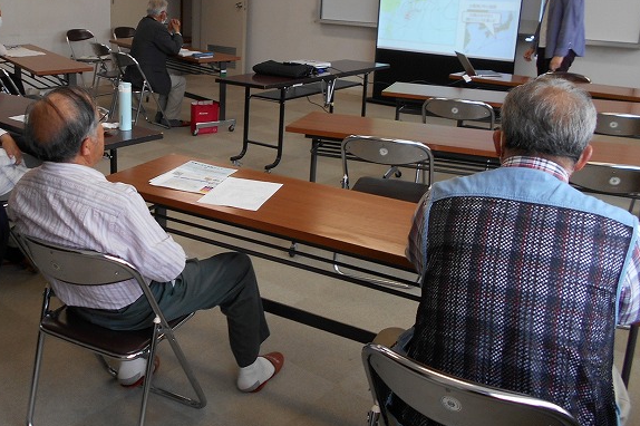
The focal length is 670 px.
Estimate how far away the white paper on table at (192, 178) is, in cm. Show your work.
Edges: (149, 183), (235, 169)
Actual size ≈ 31.2 cm
Size in pixels = √((235 − 149)² + (183 − 169)²) = 87 px
Distance = focal length × actual size ÷ size in pixels = 670 × 31.2 ÷ 87 = 240.3 cm
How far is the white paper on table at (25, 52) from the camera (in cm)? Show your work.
Edges: (5, 53), (45, 53)
Actual size ≈ 34.4 cm
Size in pixels = 45 − 5 = 40 px
Distance = focal length × actual size ÷ size in pixels = 670 × 34.4 ÷ 40 = 576.2 cm
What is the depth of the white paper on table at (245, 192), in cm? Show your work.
Edges: (198, 200), (282, 184)
Actual size ≈ 28.7 cm
Size in pixels = √((282 − 198)² + (200 − 184)²) = 86 px
Distance = focal length × actual size ÷ size in pixels = 670 × 28.7 ÷ 86 = 223.6 cm
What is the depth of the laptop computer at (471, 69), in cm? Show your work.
Edges: (455, 51), (499, 75)
Actual size ≈ 35.8 cm
Size in pixels = √((499 − 455)² + (75 − 51)²) = 50 px
Distance = focal length × actual size ÷ size in pixels = 670 × 35.8 ÷ 50 = 479.7 cm
